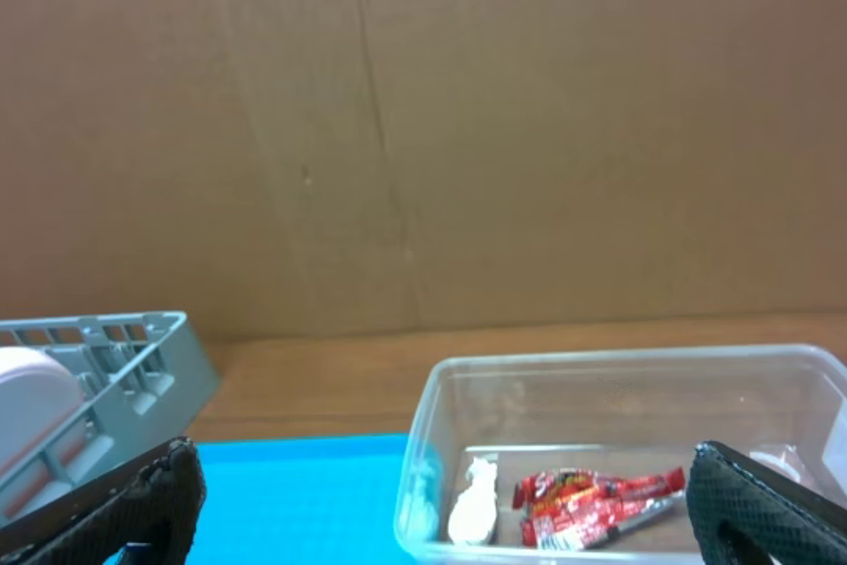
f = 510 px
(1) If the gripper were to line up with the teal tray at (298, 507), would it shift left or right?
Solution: left
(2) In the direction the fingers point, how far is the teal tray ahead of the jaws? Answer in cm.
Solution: 25.5 cm
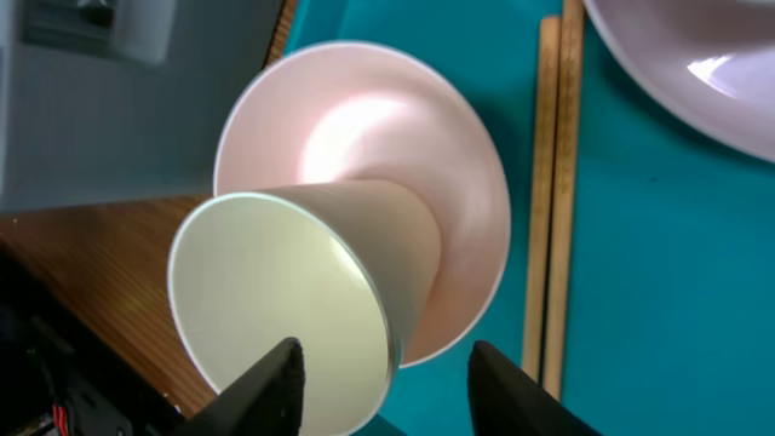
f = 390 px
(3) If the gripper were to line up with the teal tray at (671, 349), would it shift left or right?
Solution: right
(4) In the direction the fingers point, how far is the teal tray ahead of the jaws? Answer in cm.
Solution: 4.7 cm
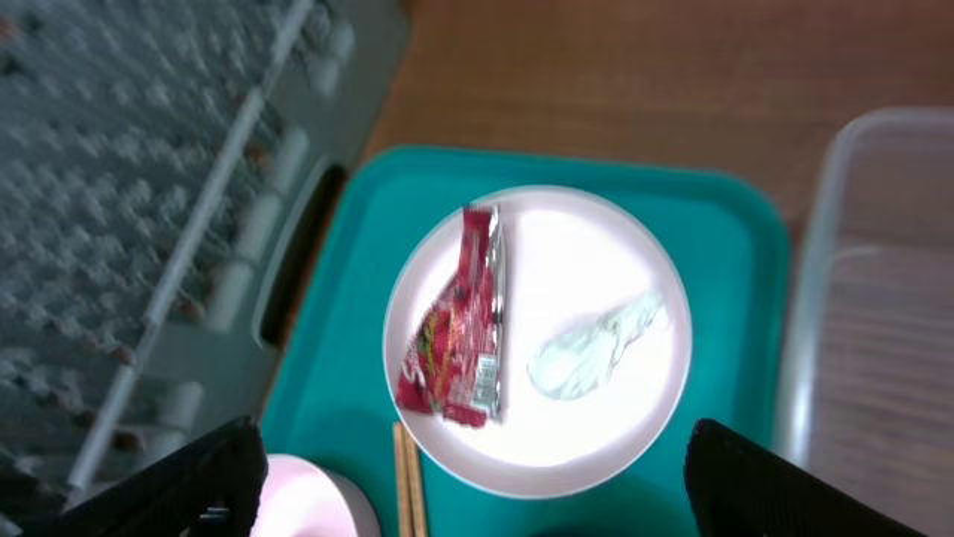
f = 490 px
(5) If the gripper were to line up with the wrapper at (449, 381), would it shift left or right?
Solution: left
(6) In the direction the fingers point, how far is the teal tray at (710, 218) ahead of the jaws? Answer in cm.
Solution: 21.4 cm
